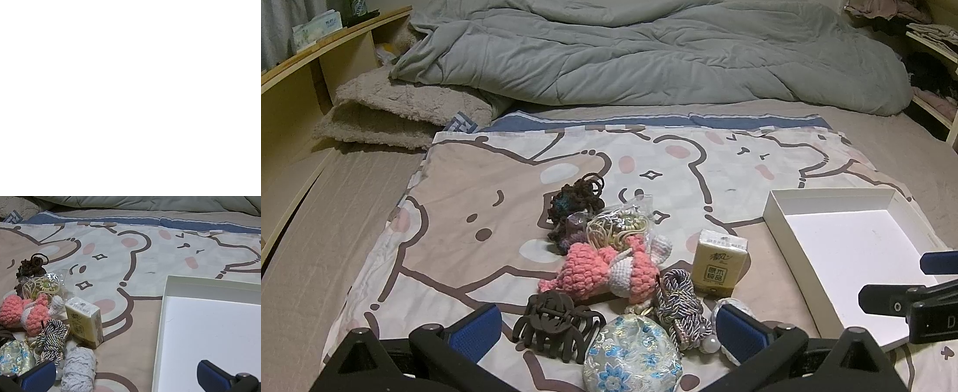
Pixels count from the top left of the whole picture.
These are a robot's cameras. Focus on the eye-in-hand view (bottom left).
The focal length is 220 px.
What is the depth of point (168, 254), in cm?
52.0
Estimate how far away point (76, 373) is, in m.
0.282
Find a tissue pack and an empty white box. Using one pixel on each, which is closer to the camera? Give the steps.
Tissue pack: pixel (85, 318), depth ≈ 30.7 cm
Empty white box: pixel (241, 339), depth ≈ 34.6 cm
Depths: 30.7 < 34.6
Answer: tissue pack
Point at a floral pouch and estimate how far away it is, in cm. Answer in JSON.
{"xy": [11, 361], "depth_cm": 30.2}
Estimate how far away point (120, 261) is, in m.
0.507
